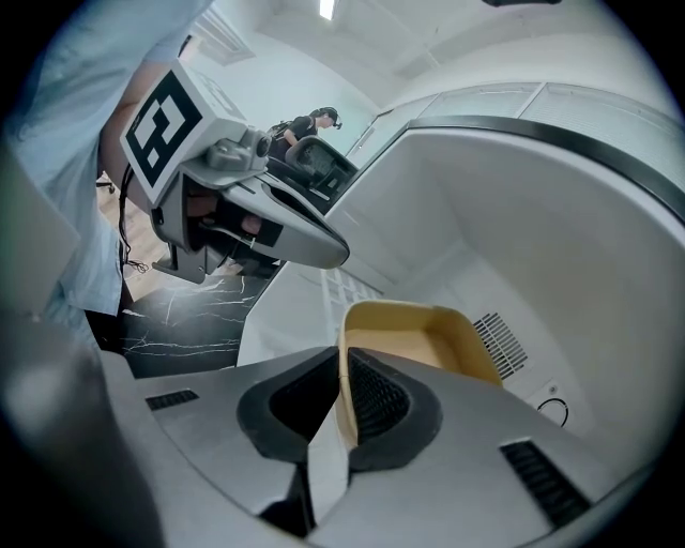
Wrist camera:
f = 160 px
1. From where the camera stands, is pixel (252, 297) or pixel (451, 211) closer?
pixel (451, 211)
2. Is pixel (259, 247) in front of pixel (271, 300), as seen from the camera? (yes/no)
yes
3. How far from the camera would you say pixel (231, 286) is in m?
0.414 meters
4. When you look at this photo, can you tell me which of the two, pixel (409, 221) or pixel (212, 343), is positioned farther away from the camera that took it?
pixel (212, 343)
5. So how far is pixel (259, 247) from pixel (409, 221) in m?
0.190 meters
